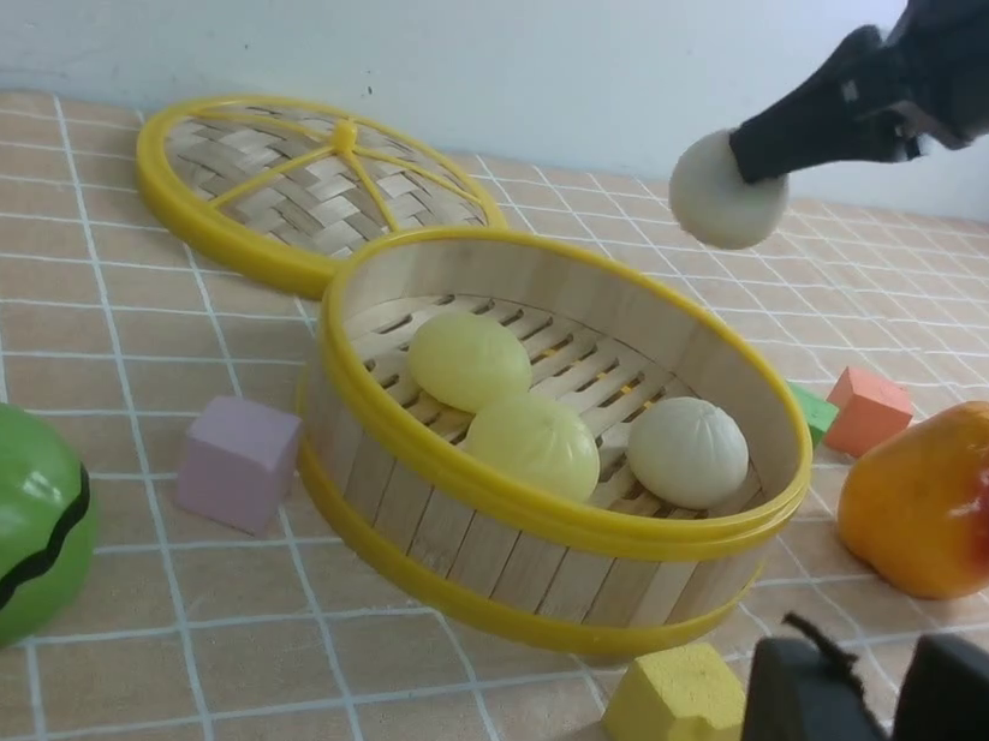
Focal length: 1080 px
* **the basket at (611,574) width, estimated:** 19.3 centimeters.
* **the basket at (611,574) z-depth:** 39.0 centimeters.
